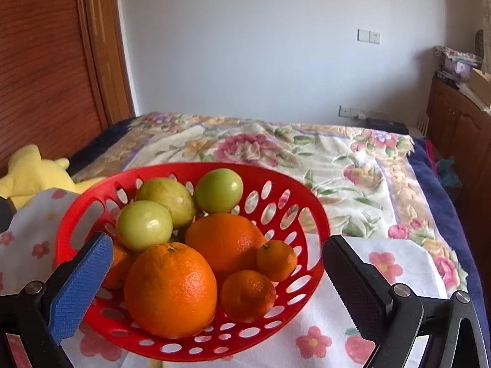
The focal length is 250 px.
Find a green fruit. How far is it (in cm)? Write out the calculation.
Pixel: (218, 192)
Opposite edges: (194, 192), (242, 188)
Apparent span = sqrt((242 - 194)^2 + (192 - 188)^2) = 48 px
Real span: about 5.3 cm
Depth = focal length * real span / apparent span = 250 * 5.3 / 48 = 27.6 cm
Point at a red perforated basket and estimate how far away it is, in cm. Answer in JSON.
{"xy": [280, 196], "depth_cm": 26.7}
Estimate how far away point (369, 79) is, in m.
1.55
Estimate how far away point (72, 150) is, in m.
0.98
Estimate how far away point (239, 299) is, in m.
0.17
